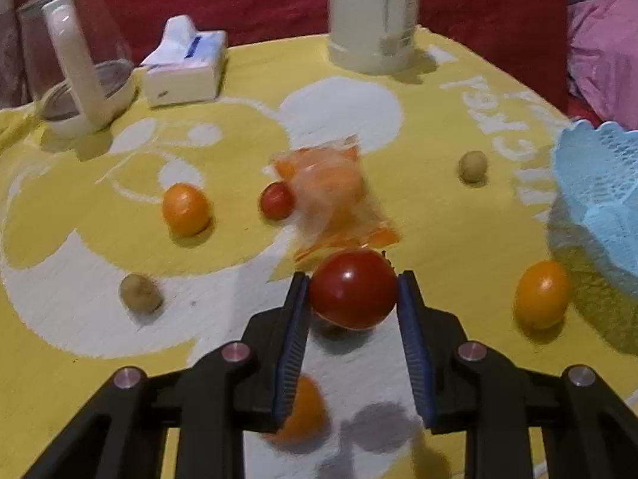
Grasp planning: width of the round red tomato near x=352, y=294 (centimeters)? About 2.7 centimeters
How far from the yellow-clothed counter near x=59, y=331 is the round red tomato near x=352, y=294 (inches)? About 9.3 inches
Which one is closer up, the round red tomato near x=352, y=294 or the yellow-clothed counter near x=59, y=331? The round red tomato
